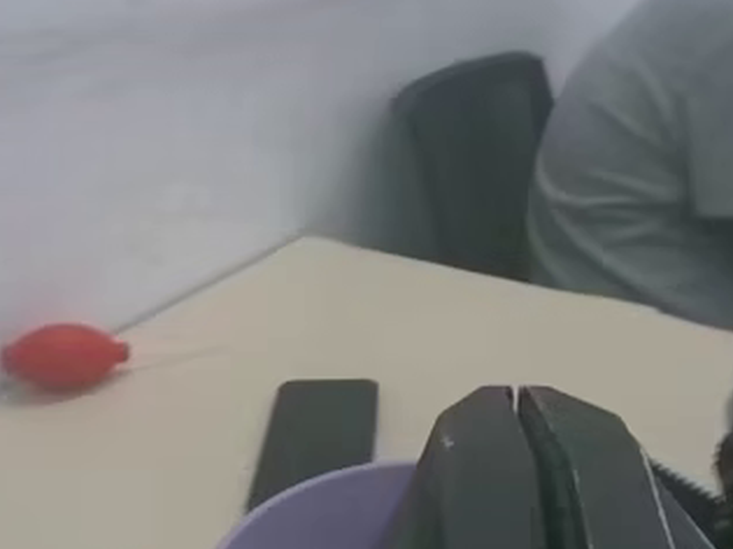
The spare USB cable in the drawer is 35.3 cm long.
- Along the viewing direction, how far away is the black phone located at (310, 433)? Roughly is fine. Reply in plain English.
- It's about 59 centimeters away.
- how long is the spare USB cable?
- The spare USB cable is 35.3 cm long.
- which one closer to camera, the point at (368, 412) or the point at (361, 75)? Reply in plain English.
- The closer one is the point at (368, 412).
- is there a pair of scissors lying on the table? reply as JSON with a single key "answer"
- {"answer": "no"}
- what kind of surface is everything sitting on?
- a pale cream tabletop
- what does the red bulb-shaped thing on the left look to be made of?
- rubber or soft plastic
